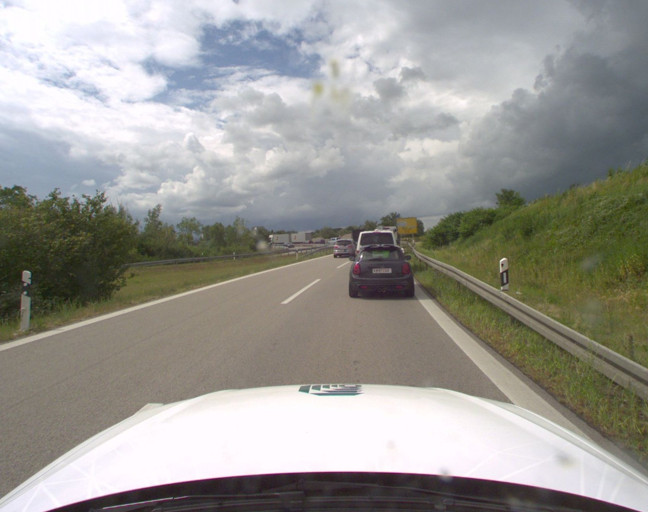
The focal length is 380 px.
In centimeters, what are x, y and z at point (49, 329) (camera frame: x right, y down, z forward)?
(-516, 136, 732)

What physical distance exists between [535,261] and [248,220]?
2668 inches

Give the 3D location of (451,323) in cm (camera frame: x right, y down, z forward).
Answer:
(230, 119, 695)

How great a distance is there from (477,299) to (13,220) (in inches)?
564

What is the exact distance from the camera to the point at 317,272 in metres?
18.9

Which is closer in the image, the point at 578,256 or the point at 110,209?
the point at 578,256

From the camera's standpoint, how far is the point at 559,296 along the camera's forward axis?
938cm

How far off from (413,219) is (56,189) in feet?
227

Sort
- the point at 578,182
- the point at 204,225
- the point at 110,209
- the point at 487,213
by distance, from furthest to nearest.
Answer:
the point at 204,225 > the point at 487,213 > the point at 578,182 > the point at 110,209

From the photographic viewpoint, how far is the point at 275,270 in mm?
20863

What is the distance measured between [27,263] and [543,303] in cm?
1483

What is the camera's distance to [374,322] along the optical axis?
714 centimetres

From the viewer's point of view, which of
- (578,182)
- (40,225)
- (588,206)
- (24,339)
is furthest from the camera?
(578,182)

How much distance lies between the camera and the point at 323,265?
2412 centimetres

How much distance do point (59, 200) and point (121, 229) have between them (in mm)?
2755

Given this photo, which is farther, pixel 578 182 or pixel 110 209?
pixel 578 182

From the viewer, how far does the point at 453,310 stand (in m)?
7.91

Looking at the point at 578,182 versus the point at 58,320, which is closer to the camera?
the point at 58,320

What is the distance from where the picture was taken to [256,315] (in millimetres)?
8059

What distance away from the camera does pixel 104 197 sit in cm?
1656

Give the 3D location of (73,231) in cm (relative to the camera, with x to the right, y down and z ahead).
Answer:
(-997, -99, 1530)

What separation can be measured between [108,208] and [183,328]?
13.0m

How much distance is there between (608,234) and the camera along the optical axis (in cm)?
1448
